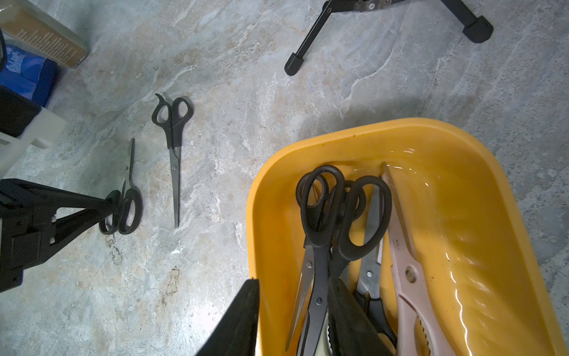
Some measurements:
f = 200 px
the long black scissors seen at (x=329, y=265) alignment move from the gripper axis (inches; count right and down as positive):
(1.2, 1.6)
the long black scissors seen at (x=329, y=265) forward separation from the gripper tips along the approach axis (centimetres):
4.9
